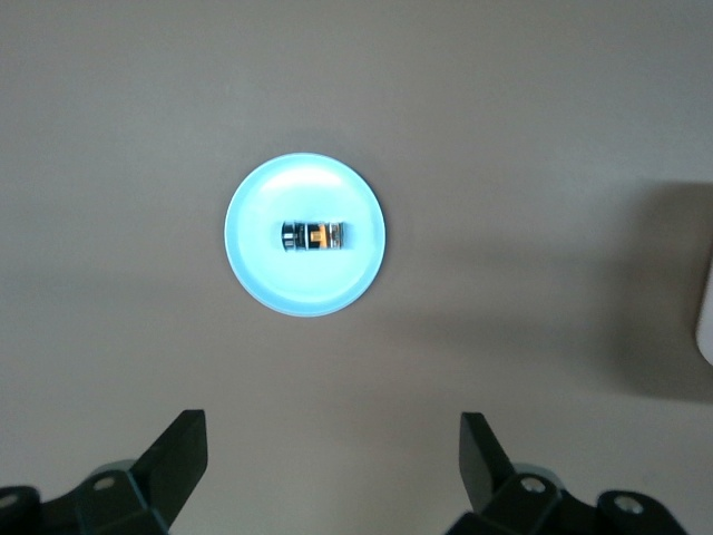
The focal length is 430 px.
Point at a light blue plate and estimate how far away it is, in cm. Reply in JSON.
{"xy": [310, 188], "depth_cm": 49.9}
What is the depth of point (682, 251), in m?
0.492
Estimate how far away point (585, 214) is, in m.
0.491
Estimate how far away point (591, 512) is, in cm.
10.1
